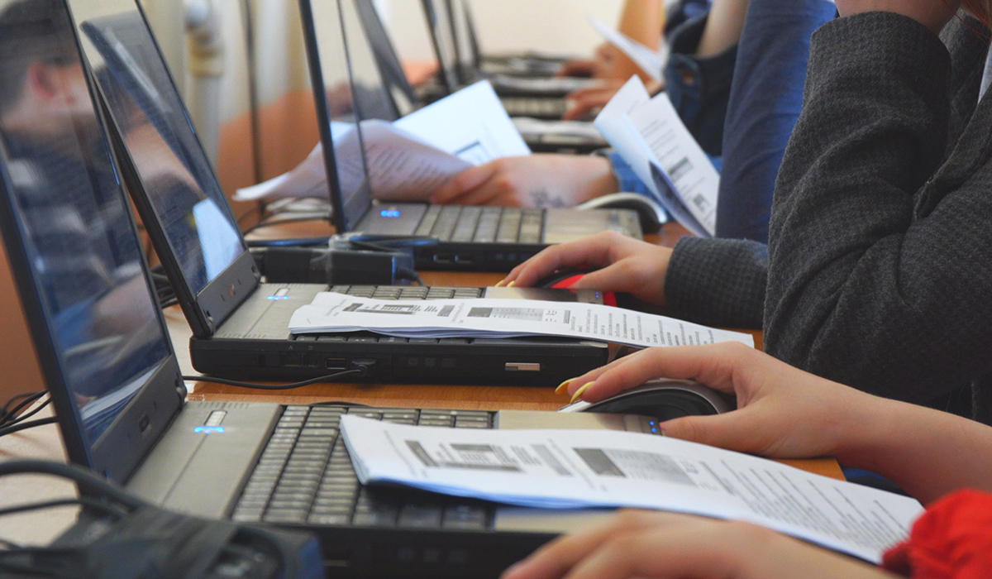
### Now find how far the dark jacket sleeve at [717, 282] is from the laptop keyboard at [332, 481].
42.6cm.

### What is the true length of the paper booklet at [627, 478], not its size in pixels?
26.7cm.

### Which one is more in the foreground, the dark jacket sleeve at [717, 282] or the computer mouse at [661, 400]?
The computer mouse.

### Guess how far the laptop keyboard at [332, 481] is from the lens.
62.1cm.

